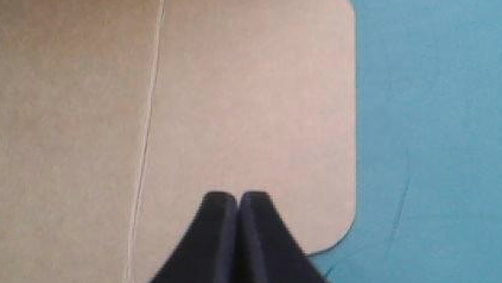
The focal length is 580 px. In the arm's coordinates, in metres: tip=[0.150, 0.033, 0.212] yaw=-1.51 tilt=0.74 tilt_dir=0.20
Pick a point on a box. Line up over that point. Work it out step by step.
Box: pixel (255, 95)
Where the gripper would land: (272, 273)
Error right in the picture ≈ -0.007 m
Error up in the picture ≈ 0.080 m
Picture right, in the arm's axes = (cos(yaw), sin(yaw)) = (cos(-1.51), sin(-1.51)) = (0.061, -0.998)
Picture up, in the arm's axes = (-sin(yaw), cos(yaw)) = (0.998, 0.061)
Move = error right × picture right + error up × picture up = -0.007 × (0.061, -0.998) + 0.080 × (0.998, 0.061) = (0.079, 0.012) m
New position = tip + move = (0.150, 0.033) + (0.079, 0.012) = (0.229, 0.045) m
Distance to move = √(0.079² + 0.012²) = 0.080 m
Lined up before the move (within 0.02 m)? 0.080 ≥ 0.02, so no
